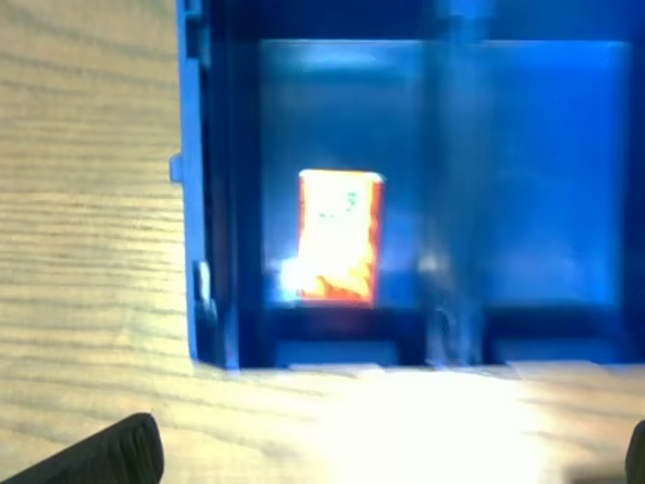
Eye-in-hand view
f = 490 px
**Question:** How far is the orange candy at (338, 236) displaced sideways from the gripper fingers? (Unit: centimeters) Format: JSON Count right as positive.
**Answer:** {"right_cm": -2.7}

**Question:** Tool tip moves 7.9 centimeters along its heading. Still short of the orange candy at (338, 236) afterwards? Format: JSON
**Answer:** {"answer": true}

